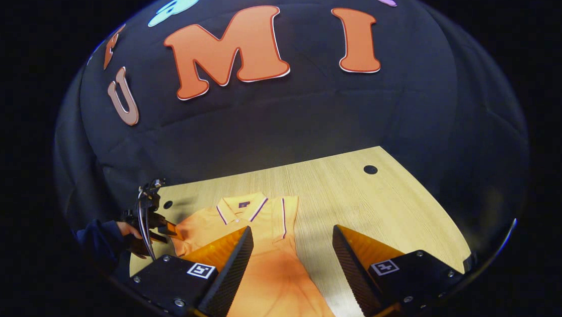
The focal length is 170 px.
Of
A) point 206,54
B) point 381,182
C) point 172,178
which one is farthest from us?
point 172,178

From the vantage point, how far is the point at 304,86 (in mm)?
416

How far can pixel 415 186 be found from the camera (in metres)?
0.386

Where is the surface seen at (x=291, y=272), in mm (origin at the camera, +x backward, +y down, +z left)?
(-263, 276, -18)

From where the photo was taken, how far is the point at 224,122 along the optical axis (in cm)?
47.5

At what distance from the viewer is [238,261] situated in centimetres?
9.2

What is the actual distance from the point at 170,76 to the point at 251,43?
0.257 meters

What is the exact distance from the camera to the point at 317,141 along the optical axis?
568 mm

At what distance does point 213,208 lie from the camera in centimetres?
48.2

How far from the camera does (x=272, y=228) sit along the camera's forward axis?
1.260ft

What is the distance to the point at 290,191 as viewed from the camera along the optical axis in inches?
20.02

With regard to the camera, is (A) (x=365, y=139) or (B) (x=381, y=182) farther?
(A) (x=365, y=139)

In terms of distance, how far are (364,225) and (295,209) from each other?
0.195 m

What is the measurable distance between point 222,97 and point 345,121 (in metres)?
0.405

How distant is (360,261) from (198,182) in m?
0.708

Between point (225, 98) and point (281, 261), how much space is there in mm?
500

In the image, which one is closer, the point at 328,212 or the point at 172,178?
the point at 328,212

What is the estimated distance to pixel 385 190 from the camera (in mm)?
414

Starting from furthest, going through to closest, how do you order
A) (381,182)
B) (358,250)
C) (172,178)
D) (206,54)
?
(172,178) > (381,182) > (206,54) > (358,250)

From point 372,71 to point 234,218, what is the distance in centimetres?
66.4

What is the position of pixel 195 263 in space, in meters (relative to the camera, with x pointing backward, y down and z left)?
(-0.067, 0.071, 0.053)

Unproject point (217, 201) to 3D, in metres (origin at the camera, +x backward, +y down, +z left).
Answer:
(-0.519, 0.169, 0.224)

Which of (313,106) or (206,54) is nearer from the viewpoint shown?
(206,54)
